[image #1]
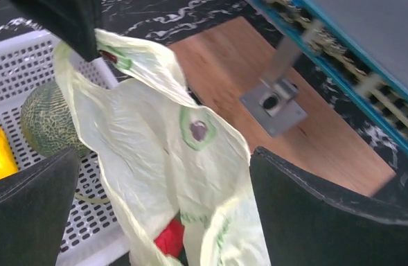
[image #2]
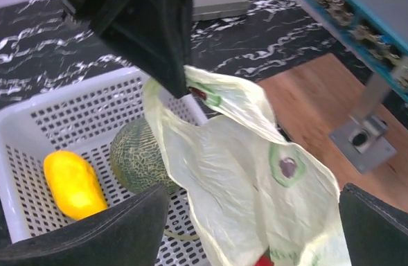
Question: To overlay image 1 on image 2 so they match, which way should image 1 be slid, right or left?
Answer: Right

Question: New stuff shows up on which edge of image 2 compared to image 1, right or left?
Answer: Left

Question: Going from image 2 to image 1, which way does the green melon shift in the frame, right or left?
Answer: Left

